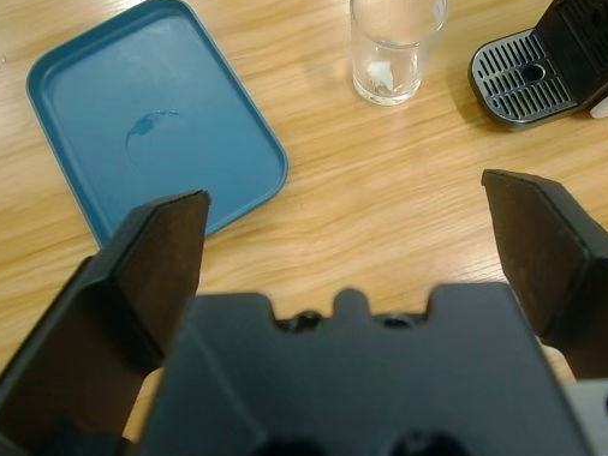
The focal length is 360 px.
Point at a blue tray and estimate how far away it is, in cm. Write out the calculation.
Location: (147, 115)
Endpoints: (66, 176), (240, 84)
Span in pixels = sqrt((240 - 66)^2 + (176 - 84)^2) = 197 px
True span: about 17.2 cm
Depth = focal length * true span / span in pixels = 360 * 17.2 / 197 = 31.4 cm
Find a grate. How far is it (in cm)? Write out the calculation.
Location: (520, 87)
Endpoints: (494, 41), (539, 119)
Span in pixels = sqrt((539 - 494)^2 + (119 - 41)^2) = 90 px
True span: about 8.2 cm
Depth = focal length * true span / span in pixels = 360 * 8.2 / 90 = 32.8 cm
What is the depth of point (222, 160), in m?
0.319
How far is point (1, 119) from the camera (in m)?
0.328
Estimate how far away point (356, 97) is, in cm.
33.5
